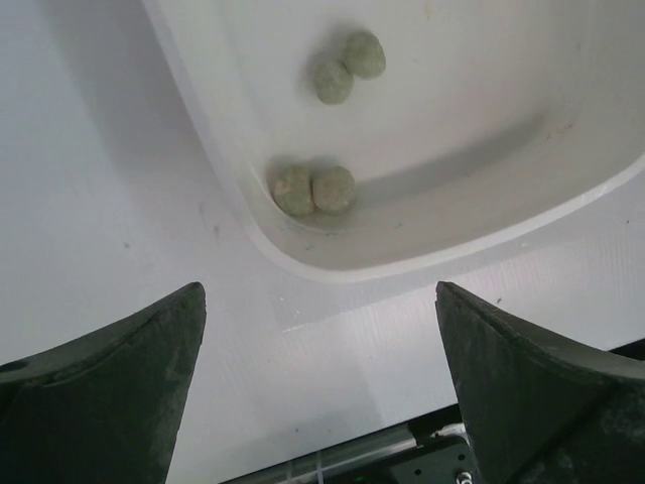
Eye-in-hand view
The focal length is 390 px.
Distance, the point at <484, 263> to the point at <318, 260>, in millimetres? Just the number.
157
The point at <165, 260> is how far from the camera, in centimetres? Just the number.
29.0
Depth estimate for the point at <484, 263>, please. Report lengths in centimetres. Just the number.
31.8
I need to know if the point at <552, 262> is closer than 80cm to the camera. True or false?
True.
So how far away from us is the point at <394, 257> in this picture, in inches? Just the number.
9.2
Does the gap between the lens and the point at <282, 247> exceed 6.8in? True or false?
True.
